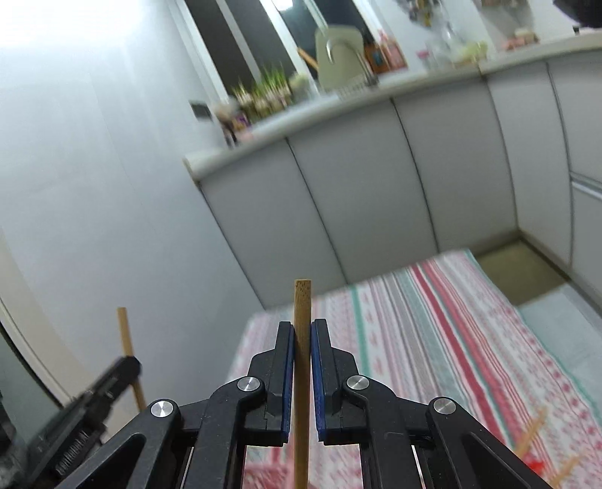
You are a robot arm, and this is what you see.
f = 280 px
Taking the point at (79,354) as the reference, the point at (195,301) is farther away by 41.7cm.
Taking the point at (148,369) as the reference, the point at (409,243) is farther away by 46.4cm.
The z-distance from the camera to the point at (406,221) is 98.7cm.
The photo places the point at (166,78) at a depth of 96.3cm.
